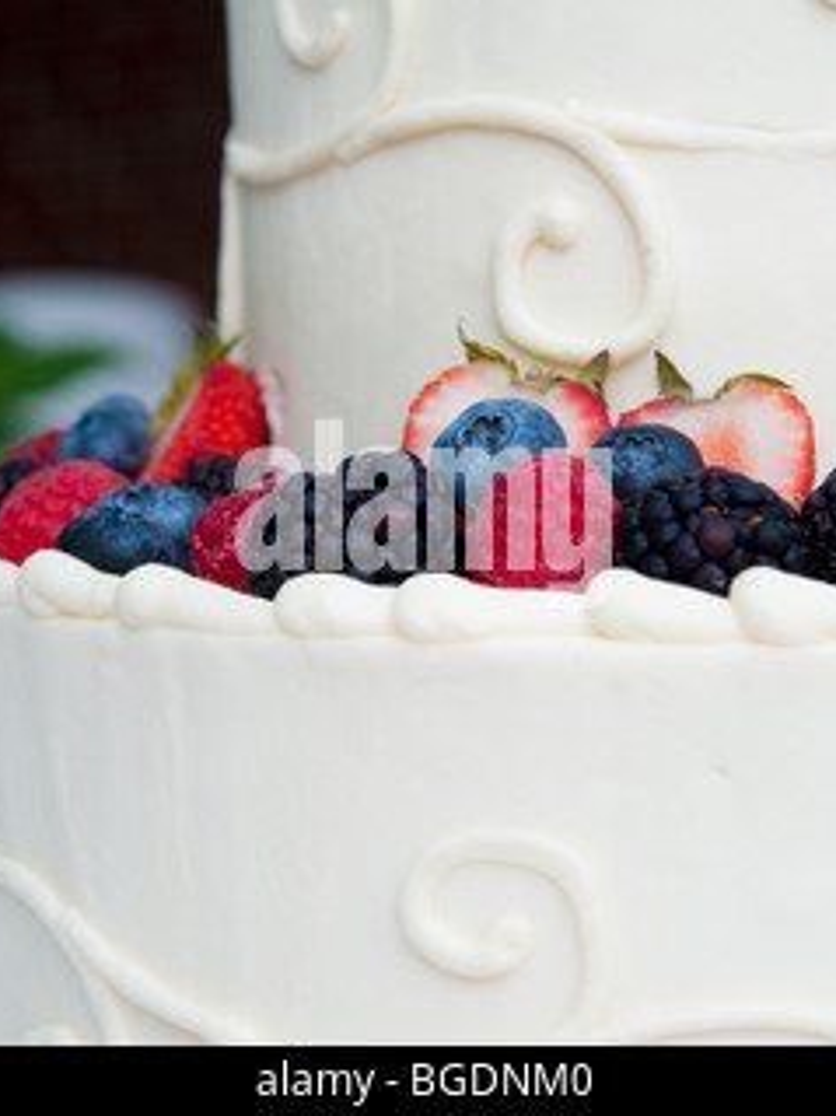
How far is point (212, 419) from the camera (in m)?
0.614
